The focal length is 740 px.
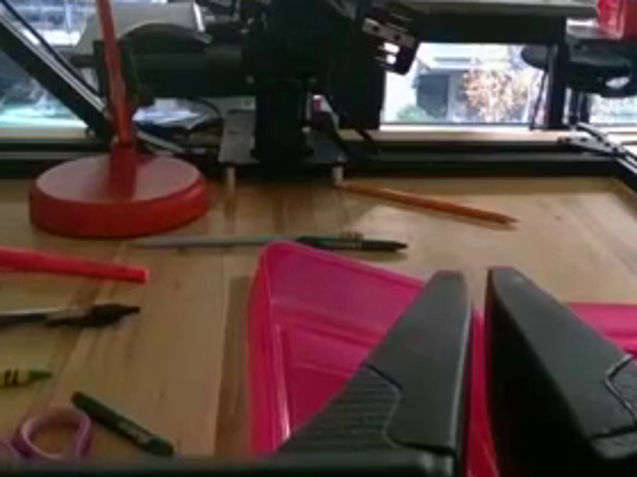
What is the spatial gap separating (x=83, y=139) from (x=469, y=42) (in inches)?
23.58

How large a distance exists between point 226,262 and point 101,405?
186 millimetres

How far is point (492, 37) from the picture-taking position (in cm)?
109.7

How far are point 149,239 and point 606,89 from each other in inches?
87.19

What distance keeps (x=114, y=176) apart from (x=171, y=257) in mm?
131

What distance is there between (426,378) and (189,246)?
1.758 feet

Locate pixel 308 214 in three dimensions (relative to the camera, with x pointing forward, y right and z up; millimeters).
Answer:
(660, -7, 22)

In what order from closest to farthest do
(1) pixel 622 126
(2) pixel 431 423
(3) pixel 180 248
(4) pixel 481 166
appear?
(2) pixel 431 423 → (3) pixel 180 248 → (4) pixel 481 166 → (1) pixel 622 126

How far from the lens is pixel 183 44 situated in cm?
94.9

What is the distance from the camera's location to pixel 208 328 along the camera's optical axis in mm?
485

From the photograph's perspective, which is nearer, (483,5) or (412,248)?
(412,248)

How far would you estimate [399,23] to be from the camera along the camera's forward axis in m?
0.59

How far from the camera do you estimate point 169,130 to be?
2.636 feet

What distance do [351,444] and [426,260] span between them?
527 mm

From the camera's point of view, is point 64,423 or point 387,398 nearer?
point 387,398

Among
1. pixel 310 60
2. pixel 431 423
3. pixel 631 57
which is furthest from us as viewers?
pixel 631 57

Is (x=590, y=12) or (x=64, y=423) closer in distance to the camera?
(x=64, y=423)

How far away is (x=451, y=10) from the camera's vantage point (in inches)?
41.58

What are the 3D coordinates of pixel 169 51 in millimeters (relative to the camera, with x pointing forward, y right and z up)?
(948, -188, 240)

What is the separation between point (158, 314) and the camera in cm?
49.9

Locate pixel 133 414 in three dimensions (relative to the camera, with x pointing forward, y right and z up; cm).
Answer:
(40.6, -9.5, -9.1)

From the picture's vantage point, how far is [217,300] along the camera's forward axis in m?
0.52

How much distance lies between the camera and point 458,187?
0.74m
